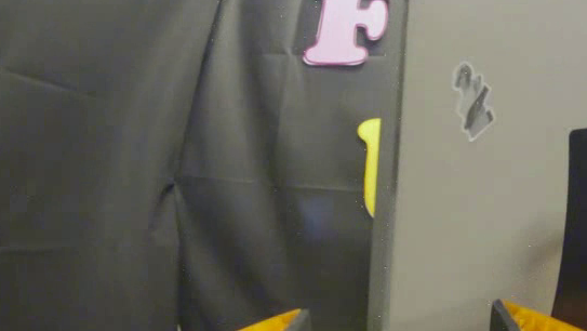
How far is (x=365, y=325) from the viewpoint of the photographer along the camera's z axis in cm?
89.3

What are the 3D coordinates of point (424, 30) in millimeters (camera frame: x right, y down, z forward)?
(119, -147, 290)

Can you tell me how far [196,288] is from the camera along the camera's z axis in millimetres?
1016

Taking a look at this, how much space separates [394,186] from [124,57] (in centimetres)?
83.7

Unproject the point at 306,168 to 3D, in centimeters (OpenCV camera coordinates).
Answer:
(3.5, 0.9, 94.4)

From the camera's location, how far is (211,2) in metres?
1.093

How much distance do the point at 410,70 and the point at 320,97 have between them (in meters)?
0.665

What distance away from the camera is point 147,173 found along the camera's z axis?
927mm

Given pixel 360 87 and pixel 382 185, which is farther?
pixel 360 87

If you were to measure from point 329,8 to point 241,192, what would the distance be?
69.9cm

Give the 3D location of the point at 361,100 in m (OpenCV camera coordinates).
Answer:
(0.184, -0.204, 0.922)

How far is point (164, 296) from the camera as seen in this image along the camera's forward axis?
3.066 feet

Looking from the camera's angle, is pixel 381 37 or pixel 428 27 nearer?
pixel 428 27

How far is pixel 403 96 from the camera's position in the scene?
1.035 ft

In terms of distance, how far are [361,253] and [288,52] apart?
704mm

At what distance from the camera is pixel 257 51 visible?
1055mm

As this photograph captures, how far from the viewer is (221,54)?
1087mm

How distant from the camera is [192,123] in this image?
3.478 feet

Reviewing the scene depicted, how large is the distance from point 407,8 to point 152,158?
2.742 feet

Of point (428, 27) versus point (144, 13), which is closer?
point (428, 27)

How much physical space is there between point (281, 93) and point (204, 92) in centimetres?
26.3
